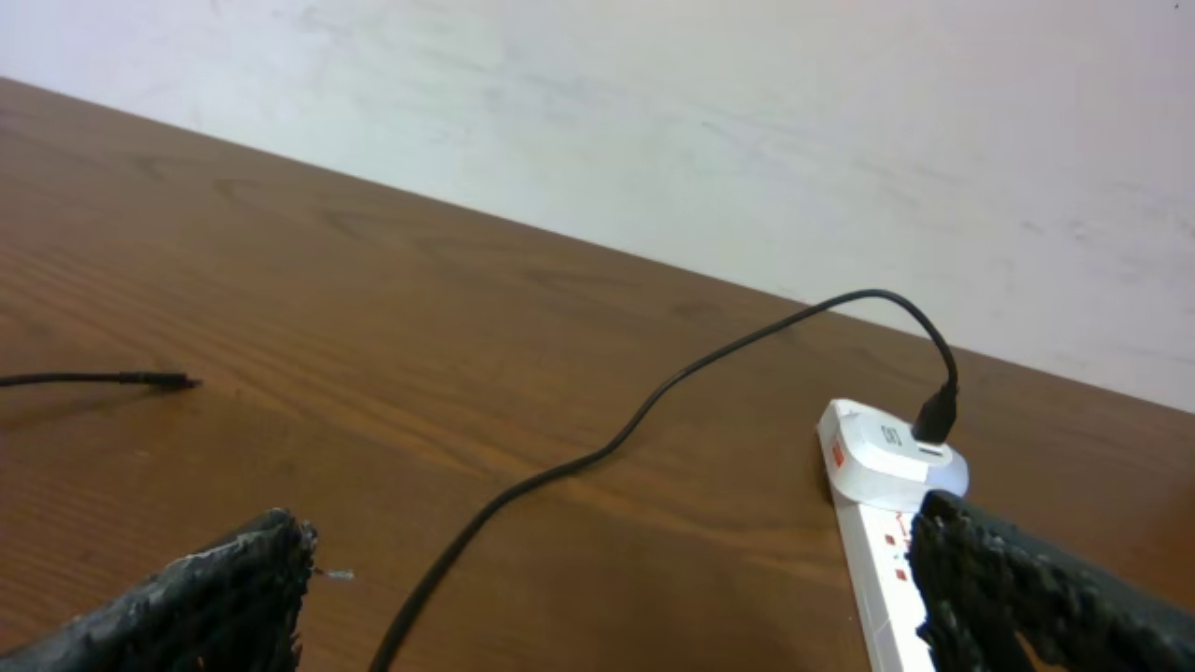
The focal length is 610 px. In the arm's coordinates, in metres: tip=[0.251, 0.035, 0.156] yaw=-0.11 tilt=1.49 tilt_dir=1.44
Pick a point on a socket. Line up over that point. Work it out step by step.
Socket: at (893, 542)
Where the gripper would land: below the image
Offset right in the image ≈ 0.184 m
Offset up in the image ≈ 0.153 m
Image right, in the arm's axes = (cos(yaw), sin(yaw)) = (cos(-0.11), sin(-0.11)) = (0.994, -0.110)
Image up, in the arm's axes = (-sin(yaw), cos(yaw)) = (0.110, 0.994)
Move = offset right × image right + offset up × image up = 0.184 × (0.994, -0.110) + 0.153 × (0.110, 0.994) = (0.200, 0.132) m
Goal = tip + move = (0.251, 0.035) + (0.200, 0.132) = (0.451, 0.167) m
Distance to move = √(0.200² + 0.132²) = 0.240 m
Already lined up (within 0.02 m)? 0.240 ≥ 0.02, so no
